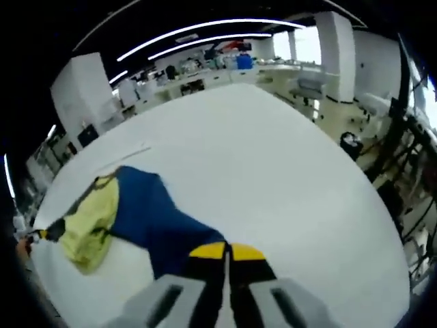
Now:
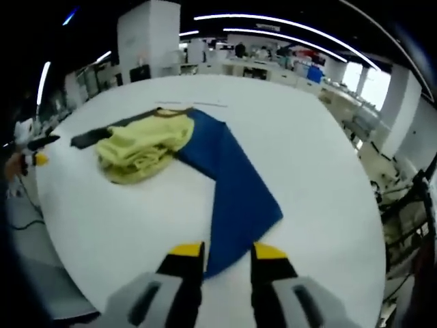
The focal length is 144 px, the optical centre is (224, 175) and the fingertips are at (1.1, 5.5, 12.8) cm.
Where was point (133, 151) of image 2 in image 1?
[79, 244]
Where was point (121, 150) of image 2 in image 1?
[72, 245]
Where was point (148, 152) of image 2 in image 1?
[88, 241]
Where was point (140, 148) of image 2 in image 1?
[82, 240]
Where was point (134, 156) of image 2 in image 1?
[81, 249]
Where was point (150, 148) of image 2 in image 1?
[88, 237]
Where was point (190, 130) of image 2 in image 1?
[116, 200]
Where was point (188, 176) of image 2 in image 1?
[128, 250]
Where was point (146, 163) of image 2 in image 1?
[92, 252]
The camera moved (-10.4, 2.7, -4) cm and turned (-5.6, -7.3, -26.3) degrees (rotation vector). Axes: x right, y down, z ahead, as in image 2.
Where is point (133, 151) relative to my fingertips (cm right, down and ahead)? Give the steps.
Same point in image 1: (79, 244)
Lens distortion: too large to triangulate
Estimated depth ≈ 20.2 cm
Right of the camera ≈ -15.1 cm
Down from the camera ≈ -4.0 cm
Offset = (right, down, depth) − fingertips = (-15.1, -4.0, 20.2) − (1.1, 5.5, 12.8) = (-16.2, -9.5, 7.4) cm
Would the fingertips close on that exact spot? no
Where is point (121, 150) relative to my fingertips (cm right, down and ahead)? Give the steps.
Same point in image 1: (72, 245)
Lens distortion: too large to triangulate
Estimated depth ≈ 20.4 cm
Right of the camera ≈ -18.3 cm
Down from the camera ≈ -4.4 cm
Offset = (right, down, depth) − fingertips = (-18.3, -4.4, 20.4) − (1.1, 5.5, 12.8) = (-19.4, -9.9, 7.6) cm
Would the fingertips close on that exact spot? no
